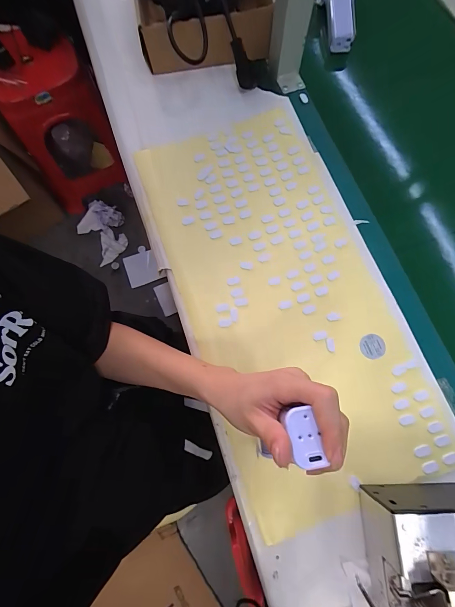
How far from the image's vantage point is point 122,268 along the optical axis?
1.224m

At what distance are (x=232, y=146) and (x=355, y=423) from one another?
1.330 feet

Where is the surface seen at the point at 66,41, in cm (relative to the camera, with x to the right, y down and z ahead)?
(-45.2, -73.6, 85.7)

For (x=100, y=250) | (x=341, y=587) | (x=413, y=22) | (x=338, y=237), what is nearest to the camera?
(x=341, y=587)

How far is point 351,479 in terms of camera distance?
335 millimetres

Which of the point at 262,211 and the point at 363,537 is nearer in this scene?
the point at 363,537

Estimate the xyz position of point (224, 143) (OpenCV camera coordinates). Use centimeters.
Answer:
(-0.4, -23.6, 44.9)

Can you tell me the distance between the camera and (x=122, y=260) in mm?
1225

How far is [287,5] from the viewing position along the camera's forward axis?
452mm

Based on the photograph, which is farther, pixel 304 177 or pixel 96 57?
pixel 96 57

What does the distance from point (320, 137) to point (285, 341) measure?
0.375 m

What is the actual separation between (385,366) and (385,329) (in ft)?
0.144

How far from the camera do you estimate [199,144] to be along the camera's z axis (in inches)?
17.76

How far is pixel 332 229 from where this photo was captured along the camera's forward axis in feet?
1.346

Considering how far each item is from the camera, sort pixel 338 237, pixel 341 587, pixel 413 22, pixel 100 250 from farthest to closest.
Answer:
pixel 100 250 > pixel 413 22 > pixel 338 237 > pixel 341 587

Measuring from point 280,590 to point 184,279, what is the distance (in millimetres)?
359

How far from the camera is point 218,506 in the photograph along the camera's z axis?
0.972 meters

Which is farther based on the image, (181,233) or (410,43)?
(410,43)

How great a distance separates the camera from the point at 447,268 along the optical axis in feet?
1.334

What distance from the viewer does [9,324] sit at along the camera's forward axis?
0.262m

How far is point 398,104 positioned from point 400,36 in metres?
0.173

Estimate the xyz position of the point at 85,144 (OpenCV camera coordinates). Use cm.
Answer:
(-69.2, -77.2, 148.1)

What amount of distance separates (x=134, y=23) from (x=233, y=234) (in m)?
0.344
